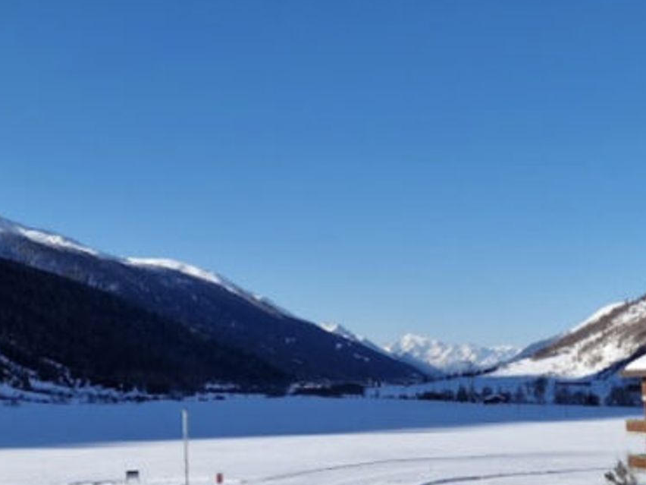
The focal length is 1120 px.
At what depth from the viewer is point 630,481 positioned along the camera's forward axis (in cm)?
4600

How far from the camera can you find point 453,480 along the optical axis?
2041 inches

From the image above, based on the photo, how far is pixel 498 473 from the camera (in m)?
54.8

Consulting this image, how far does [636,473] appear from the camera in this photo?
1831 inches

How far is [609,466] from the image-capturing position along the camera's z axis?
57.5 m

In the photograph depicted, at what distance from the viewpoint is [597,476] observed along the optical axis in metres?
52.5

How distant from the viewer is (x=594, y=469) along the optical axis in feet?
183
